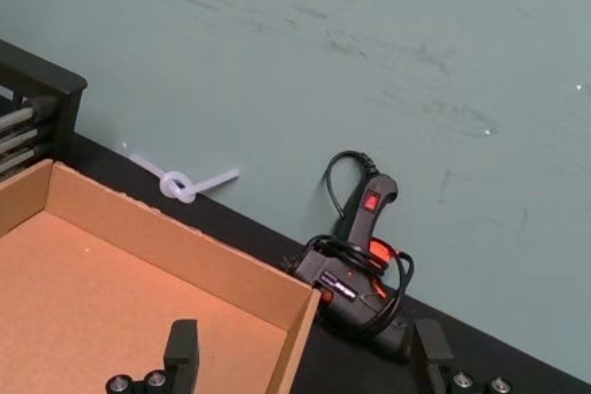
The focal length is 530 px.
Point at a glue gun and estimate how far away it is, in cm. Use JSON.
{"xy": [361, 272], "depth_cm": 35.9}
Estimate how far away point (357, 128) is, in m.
0.393
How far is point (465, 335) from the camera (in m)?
0.416
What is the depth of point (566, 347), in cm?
41.2
